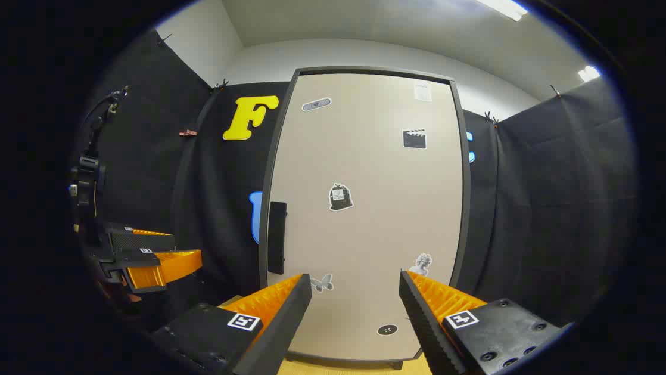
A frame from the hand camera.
Find out if the surface at (360, 210) is farther than 17 centimeters from the camera
Return a boolean. true
Taking 90 centimeters as the threshold, is the surface at (289, 96) beyond it from the camera? Return a boolean. false
Straight-line distance, the surface at (212, 303) to the surface at (437, 157)? about 134.4 centimeters
From the camera's point of view, is the surface at (212, 303) or the surface at (448, 277) farther away? the surface at (212, 303)
If I'm looking through this camera, how far away is the surface at (349, 248)? about 31.3 centimeters
From the surface at (346, 154), how far is the surface at (360, 210)? about 11.6 centimeters
At what distance from the camera does the surface at (437, 157) appear? about 30.3 centimeters
How far away from the viewer does the surface at (346, 154) sit? about 33.9 centimeters
